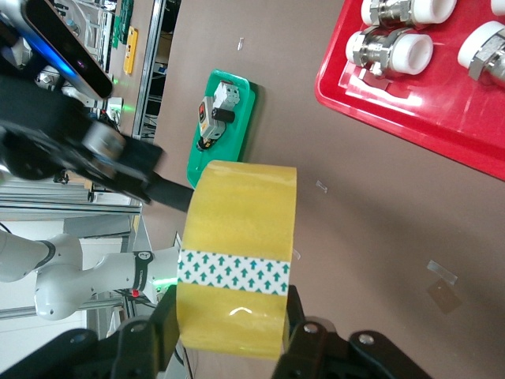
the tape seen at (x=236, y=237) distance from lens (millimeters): 140
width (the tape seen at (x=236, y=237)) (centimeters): 5.1
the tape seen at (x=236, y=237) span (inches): 3.8
